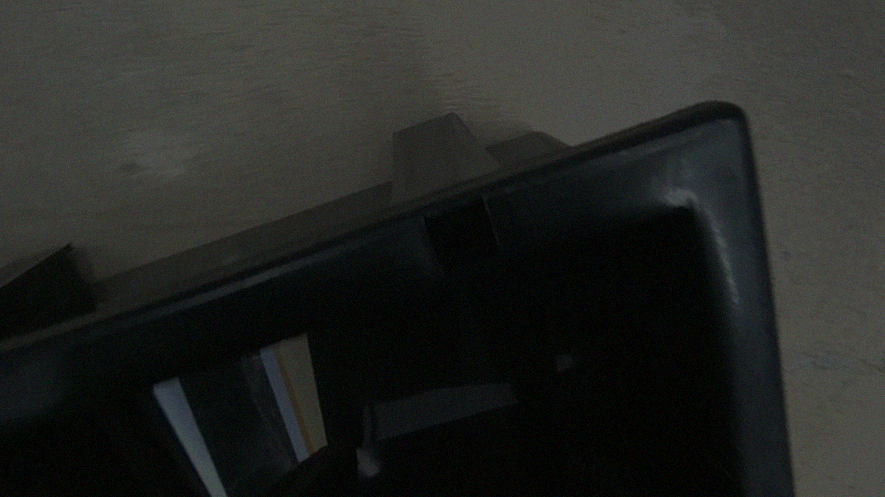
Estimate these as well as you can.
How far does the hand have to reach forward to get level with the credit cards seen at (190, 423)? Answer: 12mm
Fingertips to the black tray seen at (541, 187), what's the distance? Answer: 90mm
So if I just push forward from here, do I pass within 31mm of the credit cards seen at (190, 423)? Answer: No
